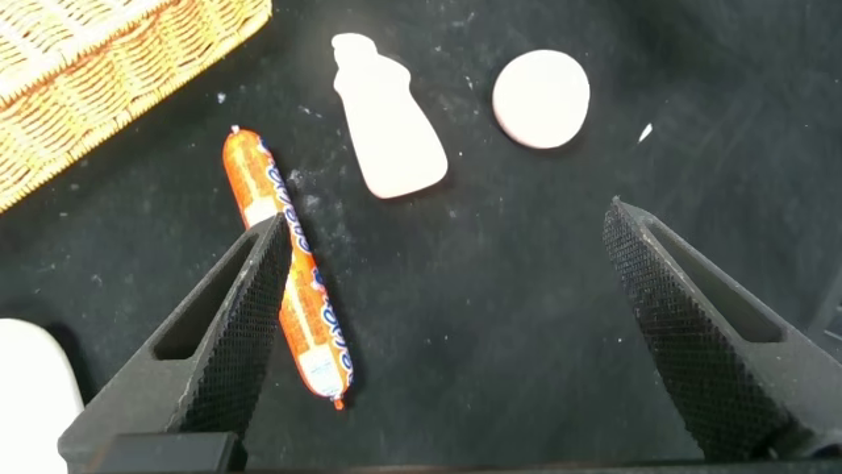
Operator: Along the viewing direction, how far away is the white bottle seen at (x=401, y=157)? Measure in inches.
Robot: I'd say 10.5 in.
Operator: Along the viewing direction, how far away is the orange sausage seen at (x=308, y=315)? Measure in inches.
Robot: I'd say 9.0 in.
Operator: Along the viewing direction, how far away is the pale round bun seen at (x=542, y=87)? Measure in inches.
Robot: I'd say 11.5 in.
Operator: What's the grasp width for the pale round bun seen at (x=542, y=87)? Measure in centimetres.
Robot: Roughly 6.6 cm.
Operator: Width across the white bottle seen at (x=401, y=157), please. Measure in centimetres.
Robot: It's about 4.5 cm across.
